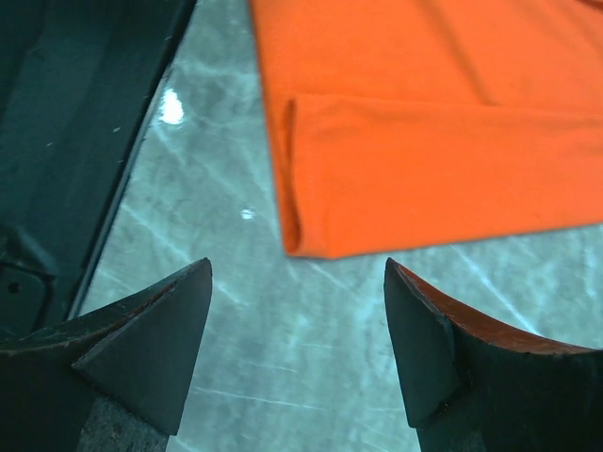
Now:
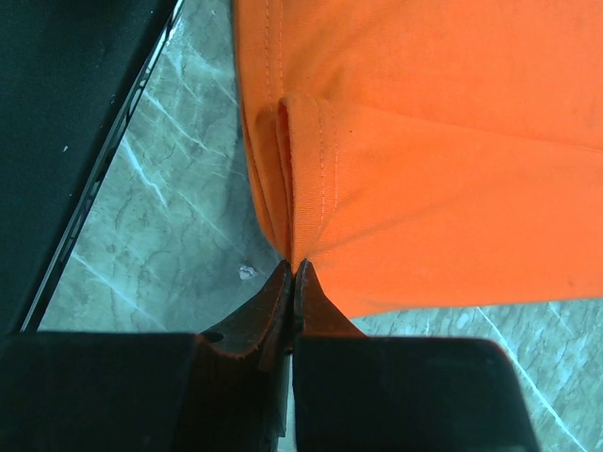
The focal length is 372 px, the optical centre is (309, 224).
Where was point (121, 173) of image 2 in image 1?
[153, 144]
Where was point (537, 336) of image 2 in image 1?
[504, 262]
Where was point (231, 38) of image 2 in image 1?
[220, 49]
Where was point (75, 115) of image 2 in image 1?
[122, 107]
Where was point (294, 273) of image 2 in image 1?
on the gripper
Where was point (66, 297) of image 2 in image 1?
[118, 237]
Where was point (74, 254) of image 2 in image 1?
[123, 205]
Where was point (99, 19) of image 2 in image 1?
[135, 46]
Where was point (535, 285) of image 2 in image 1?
[487, 213]
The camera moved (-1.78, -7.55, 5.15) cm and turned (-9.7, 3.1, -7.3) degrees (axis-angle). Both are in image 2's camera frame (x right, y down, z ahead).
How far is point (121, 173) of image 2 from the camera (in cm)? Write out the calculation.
Same point in image 1: (153, 144)
Lens distortion: small
Corrected for the turn = (153, 144) rotated by (9.7, -3.1, 7.3) degrees = (135, 49)
Disparity in y = 49 - 173 = -124 px
Pixels from centre = 49 - 224 = -175 px
Depth = (focal length × move down - pixels from centre × move ahead) / disparity = (372 × (-7.55) - (-175) × 5.15) / (-124) = (-2808.6 - (-901.25)) / (-124) = -1907.35 / (-124) = 15.4 cm
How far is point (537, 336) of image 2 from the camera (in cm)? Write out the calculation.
Same point in image 1: (504, 262)
Lens distortion: small
Corrected for the turn = (504, 262) rotated by (9.7, -3.1, 7.3) degrees = (475, 221)
Disparity in y = 221 - 336 = -115 px
Pixels from centre = 221 - 224 = -3 px
Depth = (focal length × move down - pixels from centre × move ahead) / disparity = (372 × (-7.55) - (-3) × 5.15) / (-115) = (-2808.6 - (-15.45)) / (-115) = -2793.15 / (-115) = 24.3 cm
